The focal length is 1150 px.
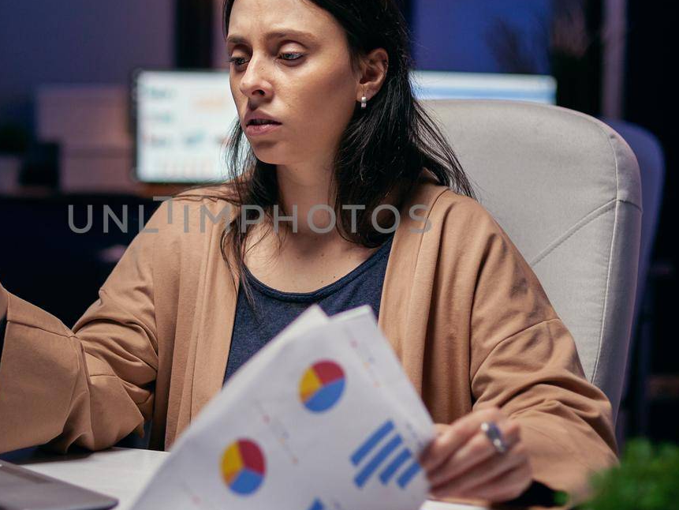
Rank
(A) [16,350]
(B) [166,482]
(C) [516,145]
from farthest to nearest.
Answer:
(C) [516,145]
(A) [16,350]
(B) [166,482]

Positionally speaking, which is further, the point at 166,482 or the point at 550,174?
the point at 550,174

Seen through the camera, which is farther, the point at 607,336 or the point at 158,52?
the point at 158,52

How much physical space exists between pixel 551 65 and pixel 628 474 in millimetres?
3839

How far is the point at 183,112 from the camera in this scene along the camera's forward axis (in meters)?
4.26

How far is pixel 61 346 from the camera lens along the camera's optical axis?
3.95ft

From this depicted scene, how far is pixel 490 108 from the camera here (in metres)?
1.70

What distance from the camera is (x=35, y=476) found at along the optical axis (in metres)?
1.03

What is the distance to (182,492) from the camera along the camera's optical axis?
0.81 metres

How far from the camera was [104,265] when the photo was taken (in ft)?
13.2

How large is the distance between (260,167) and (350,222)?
0.65 ft

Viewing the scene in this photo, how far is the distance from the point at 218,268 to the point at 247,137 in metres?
0.18

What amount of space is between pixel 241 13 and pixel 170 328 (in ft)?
1.40

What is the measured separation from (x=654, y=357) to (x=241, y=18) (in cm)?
330

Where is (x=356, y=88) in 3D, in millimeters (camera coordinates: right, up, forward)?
(24, 227, 1574)

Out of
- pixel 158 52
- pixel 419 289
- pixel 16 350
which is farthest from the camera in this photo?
pixel 158 52

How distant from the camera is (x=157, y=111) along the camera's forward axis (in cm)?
424

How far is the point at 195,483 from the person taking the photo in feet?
2.67

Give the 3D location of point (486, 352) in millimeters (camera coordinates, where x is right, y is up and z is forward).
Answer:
(171, -114, 1374)

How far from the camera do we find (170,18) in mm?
4778

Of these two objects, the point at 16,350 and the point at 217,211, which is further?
the point at 217,211

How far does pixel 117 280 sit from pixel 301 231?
26 centimetres

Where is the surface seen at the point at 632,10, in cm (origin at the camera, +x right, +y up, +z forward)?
(111, 93, 445)
